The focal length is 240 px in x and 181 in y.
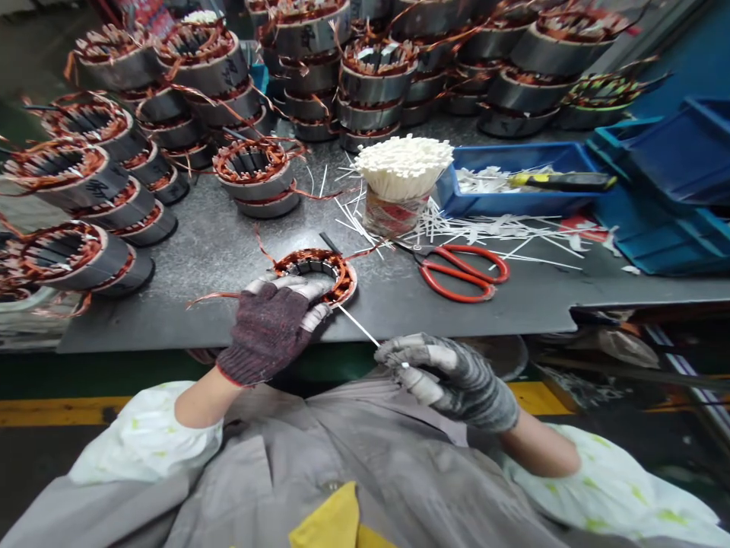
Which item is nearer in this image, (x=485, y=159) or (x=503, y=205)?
(x=503, y=205)

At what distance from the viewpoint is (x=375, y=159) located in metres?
0.289

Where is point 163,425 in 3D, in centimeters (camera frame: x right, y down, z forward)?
(-19.4, 19.6, 19.4)

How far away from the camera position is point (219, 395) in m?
0.208

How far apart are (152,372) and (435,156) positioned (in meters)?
1.626

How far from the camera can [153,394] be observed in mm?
230

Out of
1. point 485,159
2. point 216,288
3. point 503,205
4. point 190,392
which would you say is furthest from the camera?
point 485,159

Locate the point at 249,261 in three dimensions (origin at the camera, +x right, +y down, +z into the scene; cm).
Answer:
(-18.8, -2.6, 36.5)

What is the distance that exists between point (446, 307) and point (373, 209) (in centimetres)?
20.8

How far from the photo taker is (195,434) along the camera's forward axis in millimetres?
208

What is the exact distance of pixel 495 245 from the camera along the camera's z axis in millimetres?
435

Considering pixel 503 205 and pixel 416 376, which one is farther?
pixel 503 205

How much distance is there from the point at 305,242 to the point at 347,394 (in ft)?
1.189

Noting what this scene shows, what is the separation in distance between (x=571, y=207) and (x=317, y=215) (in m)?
0.391

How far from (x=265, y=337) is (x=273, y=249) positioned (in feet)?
0.738

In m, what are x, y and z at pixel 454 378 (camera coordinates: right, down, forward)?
(0.071, 0.116, 0.226)

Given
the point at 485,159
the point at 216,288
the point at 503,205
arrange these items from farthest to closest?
the point at 485,159 → the point at 503,205 → the point at 216,288

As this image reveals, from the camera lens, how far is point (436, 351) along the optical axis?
0.744ft

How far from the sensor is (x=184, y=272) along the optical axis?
1.120ft

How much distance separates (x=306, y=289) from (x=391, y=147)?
0.798 ft

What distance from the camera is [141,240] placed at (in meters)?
0.332

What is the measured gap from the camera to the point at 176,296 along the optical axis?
0.319 m
